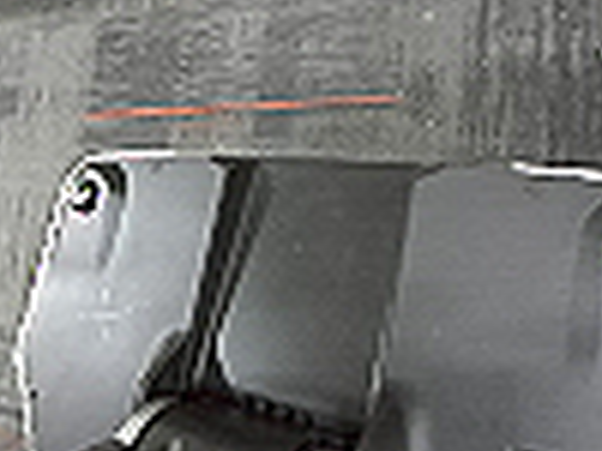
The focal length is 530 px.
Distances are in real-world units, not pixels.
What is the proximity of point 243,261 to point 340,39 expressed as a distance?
43.2cm

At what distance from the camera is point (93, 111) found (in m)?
0.978

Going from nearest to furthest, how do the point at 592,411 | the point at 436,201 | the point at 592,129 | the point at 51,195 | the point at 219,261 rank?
1. the point at 592,411
2. the point at 436,201
3. the point at 219,261
4. the point at 592,129
5. the point at 51,195

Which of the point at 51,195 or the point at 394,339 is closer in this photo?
the point at 394,339

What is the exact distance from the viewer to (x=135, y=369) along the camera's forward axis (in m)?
0.513

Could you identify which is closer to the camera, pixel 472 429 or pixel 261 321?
pixel 472 429

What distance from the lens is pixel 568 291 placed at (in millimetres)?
379

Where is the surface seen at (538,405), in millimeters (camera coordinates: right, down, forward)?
(160, 122, 370)

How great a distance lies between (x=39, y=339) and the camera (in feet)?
1.866

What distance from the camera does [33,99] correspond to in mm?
1050

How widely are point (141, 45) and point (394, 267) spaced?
0.717 meters

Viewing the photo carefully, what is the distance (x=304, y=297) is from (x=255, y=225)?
93 mm

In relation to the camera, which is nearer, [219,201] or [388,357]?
[388,357]

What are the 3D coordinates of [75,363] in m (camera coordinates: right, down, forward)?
(-0.241, 0.148, 0.543)

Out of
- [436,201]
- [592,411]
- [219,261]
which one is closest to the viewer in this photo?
[592,411]

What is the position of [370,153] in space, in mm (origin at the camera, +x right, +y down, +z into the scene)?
(97, -103, 755)

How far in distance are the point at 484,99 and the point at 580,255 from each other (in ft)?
1.230

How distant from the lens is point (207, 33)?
2.932 ft

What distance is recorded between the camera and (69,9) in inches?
40.79

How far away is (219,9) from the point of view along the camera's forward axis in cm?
88.9

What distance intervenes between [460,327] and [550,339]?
0.193 feet

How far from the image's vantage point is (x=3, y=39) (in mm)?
1110

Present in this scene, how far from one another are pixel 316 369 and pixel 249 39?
59.4 centimetres
